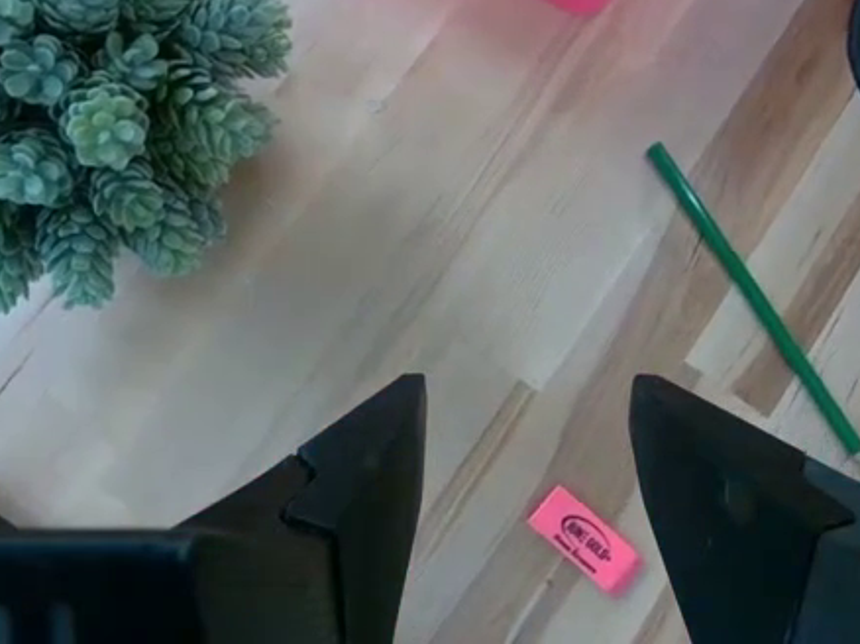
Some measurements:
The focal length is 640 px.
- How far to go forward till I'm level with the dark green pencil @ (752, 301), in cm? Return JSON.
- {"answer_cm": 16.9}
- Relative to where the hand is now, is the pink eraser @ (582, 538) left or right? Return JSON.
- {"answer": "right"}
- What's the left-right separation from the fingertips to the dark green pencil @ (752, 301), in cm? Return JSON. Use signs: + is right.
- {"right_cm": 11.0}
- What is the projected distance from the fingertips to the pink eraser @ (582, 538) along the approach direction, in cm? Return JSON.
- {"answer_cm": 11.9}
